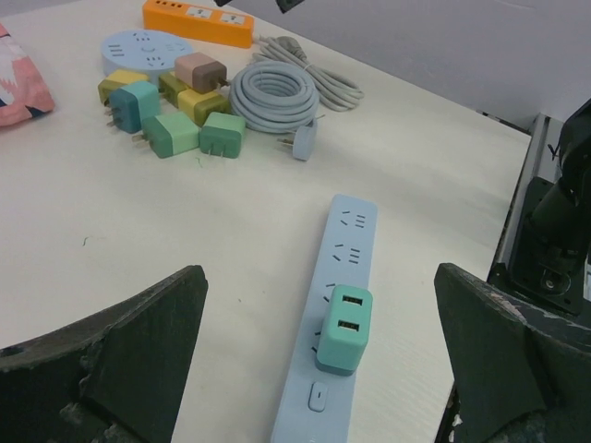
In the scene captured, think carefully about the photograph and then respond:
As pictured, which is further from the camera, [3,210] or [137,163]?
[137,163]

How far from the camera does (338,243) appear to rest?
1.098 ft

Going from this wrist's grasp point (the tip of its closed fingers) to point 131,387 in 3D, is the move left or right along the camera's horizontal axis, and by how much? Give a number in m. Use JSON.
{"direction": "left", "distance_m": 0.047}

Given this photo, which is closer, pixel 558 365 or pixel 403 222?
pixel 558 365

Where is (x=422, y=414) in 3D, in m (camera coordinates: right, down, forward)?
(0.089, 0.136, 0.273)

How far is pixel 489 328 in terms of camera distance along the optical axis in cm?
9.7

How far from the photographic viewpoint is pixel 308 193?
0.413 m

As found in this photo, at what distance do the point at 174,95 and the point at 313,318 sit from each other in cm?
32.3

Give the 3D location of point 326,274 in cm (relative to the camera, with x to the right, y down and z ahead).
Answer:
(2.5, 4.2, 31.1)

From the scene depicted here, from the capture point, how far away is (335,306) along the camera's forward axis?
0.238m

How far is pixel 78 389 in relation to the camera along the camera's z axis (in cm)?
7.5

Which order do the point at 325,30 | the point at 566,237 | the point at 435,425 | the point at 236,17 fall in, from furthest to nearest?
the point at 325,30 → the point at 236,17 → the point at 566,237 → the point at 435,425

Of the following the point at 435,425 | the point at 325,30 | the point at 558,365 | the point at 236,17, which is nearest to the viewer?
the point at 558,365

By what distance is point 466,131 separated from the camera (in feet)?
1.805

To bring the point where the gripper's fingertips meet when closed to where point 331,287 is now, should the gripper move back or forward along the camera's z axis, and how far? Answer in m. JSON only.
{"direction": "forward", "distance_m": 0.155}

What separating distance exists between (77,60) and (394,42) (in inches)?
19.15

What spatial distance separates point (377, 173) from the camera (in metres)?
0.453

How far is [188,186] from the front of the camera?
15.60 inches

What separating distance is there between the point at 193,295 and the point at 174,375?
0.087ft

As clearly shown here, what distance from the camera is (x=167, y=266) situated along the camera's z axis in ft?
1.084

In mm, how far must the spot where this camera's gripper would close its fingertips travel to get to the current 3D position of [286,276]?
192

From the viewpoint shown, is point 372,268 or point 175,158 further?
point 175,158

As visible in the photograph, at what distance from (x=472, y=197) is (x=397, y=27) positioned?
0.371 m

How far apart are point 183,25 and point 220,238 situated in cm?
40.0

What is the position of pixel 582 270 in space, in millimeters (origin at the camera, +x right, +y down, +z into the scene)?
(289, 50, 379)

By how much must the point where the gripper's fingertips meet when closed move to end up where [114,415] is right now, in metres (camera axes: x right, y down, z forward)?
(-0.048, 0.022, -0.062)

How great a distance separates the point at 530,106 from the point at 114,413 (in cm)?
72.5
